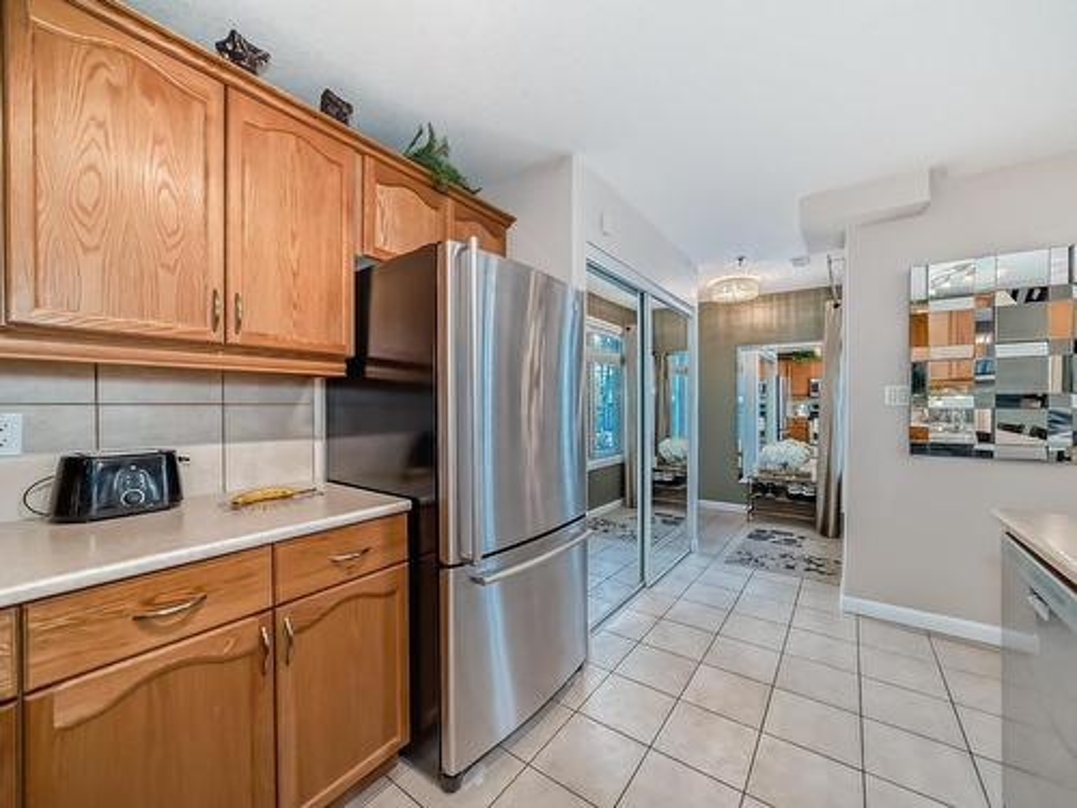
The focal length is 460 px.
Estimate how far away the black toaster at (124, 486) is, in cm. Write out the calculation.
Opposite edges: (51, 492), (182, 485)
Actual size ≈ 37.3 cm
Size in the image = √((182 − 51)² + (492 − 485)²) = 131 px
Distance from the camera = focal length × actual size / size in the image = 460 × 37.3 / 131 = 131.0 cm
